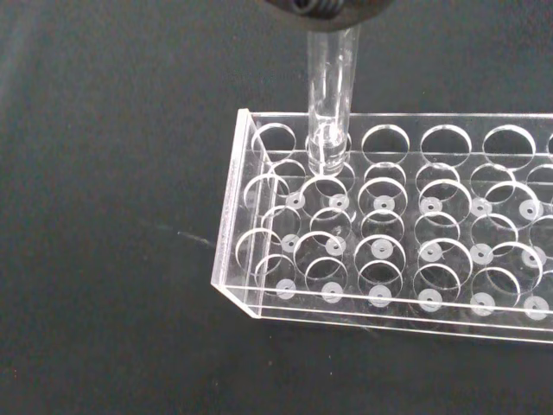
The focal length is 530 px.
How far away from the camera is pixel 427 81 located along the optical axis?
306mm

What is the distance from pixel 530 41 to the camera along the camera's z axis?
0.996 feet

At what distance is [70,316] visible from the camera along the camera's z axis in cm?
29.3

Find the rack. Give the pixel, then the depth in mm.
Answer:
[226, 234], 217 mm

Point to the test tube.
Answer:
(329, 96)

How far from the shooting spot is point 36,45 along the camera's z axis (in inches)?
14.65

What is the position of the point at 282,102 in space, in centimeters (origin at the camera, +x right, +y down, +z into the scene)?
(0.2, -6.4, 31.9)

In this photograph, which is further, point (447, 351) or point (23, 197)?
point (23, 197)

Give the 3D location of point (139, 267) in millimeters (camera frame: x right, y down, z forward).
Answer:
(-78, 33, 296)

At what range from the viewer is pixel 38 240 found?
0.314 m

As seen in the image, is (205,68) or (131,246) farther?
(205,68)

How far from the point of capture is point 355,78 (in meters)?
0.316

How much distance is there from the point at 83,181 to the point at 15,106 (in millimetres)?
83

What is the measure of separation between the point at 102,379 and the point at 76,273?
0.204 feet

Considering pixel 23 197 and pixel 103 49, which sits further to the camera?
pixel 103 49

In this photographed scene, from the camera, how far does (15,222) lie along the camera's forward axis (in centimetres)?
32.2

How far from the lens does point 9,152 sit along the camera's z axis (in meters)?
0.342

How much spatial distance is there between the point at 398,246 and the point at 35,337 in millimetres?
202

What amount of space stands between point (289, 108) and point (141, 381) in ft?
0.568
